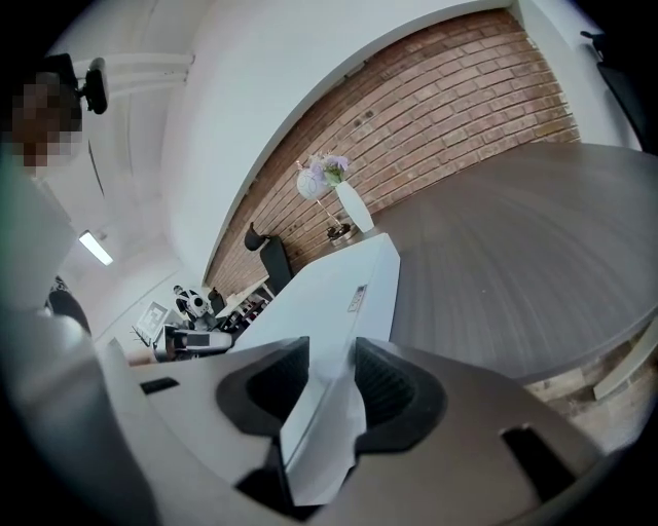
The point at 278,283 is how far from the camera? 128.4 cm
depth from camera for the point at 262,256 138.0 cm
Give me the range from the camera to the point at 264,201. 112.3 cm
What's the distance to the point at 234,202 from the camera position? 111.6 cm
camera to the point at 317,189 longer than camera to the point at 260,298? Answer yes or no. no
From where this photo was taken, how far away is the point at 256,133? 69.3 cm
